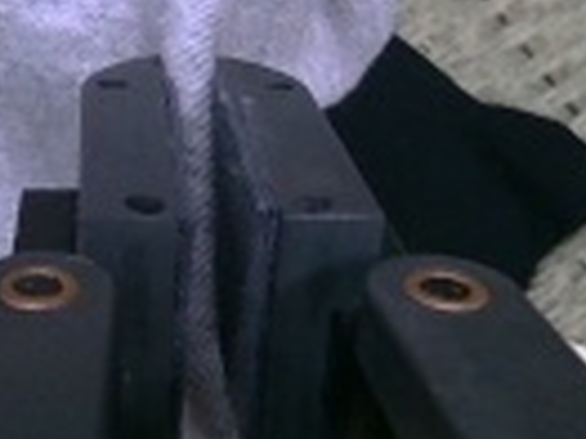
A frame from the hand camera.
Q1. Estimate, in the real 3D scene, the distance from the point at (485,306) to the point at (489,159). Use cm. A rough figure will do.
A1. 19 cm

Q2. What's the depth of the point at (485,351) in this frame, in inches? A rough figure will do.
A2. 3 in

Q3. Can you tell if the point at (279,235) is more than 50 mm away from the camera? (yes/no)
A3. Yes

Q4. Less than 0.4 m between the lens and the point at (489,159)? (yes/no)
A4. Yes

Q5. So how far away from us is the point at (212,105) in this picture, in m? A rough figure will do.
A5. 0.11 m

